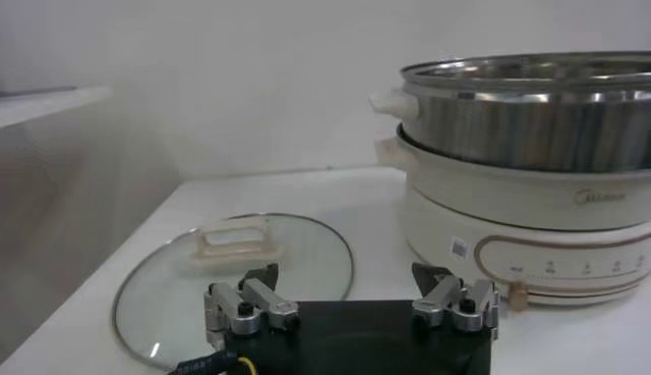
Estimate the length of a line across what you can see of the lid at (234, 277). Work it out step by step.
True span ≈ 28.6 cm
Opposite edges: (113, 328), (339, 234)
Span in pixels = √((339 - 113)² + (328 - 234)²) = 245 px
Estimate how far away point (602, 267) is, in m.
0.297
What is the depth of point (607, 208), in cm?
27.6
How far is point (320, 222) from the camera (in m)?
0.512
